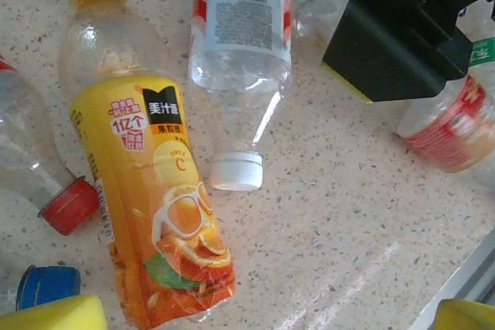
### In standard image coordinates, where y grows downward, which of the orange-juice bottle at (x=170, y=254) or the pink-labelled bottle at (x=2, y=146) has the larger y value?
The orange-juice bottle.

### Coming at the orange-juice bottle at (x=170, y=254) from the side opposite the pink-labelled bottle at (x=2, y=146): is that the right or left in the camera image?
Right.

### If the image were flipped left-to-right, on which side of the pink-labelled bottle at (x=2, y=146) would the orange-juice bottle at (x=170, y=254) be, left or right?
Left.

